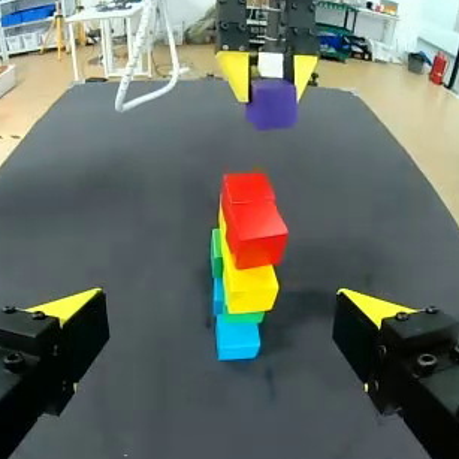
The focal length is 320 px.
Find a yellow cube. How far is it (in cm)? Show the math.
Position in the image: (250, 287)
Edge pixels: (222, 272), (273, 269)
Apparent size = sqrt((273 - 222)**2 + (272 - 269)**2) = 51 px
Physical size ~ 3.3 cm
Distance = focal length * physical size / apparent size = 320 * 3.3 / 51 = 20.7 cm
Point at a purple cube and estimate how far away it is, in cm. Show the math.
Position in the image: (271, 108)
Edge pixels: (271, 79), (271, 129)
Apparent size = 129 - 79 = 50 px
Physical size ~ 3.5 cm
Distance = focal length * physical size / apparent size = 320 * 3.5 / 50 = 22.4 cm
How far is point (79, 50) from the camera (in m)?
3.550
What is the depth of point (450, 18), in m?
3.293
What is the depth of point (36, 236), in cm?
30.5
